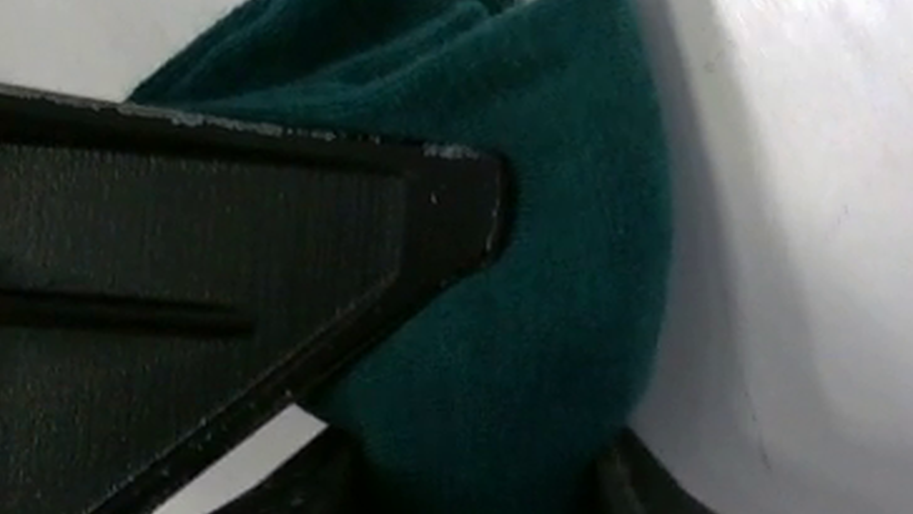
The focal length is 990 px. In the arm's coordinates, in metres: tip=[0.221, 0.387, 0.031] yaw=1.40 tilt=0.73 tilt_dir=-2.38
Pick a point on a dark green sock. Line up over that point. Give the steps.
Dark green sock: pixel (482, 409)
Spot straight below the gripper: (542, 380)
Error right in the picture ≈ 0.013 m (measured in the arm's xy plane; from this camera angle, the point appears left of the landing spot)
Error up in the picture ≈ 0.018 m (measured in the arm's xy plane; from this camera angle, the point appears below the landing spot)
Picture right, in the arm's axes = (cos(yaw), sin(yaw)) = (cos(1.40), sin(1.40)) = (0.170, 0.985)
Picture up, in the arm's axes = (-sin(yaw), cos(yaw)) = (-0.985, 0.170)
Move = error right × picture right + error up × picture up = 0.013 × (0.170, 0.985) + 0.018 × (-0.985, 0.170) = (-0.016, 0.016) m
New position = tip + move = (0.221, 0.387) + (-0.016, 0.016) = (0.205, 0.403) m
Distance to move = √((-0.016)² + 0.016²) = 0.023 m
Lined up before moving (within 0.02 m)? 0.023 ≥ 0.02, so no
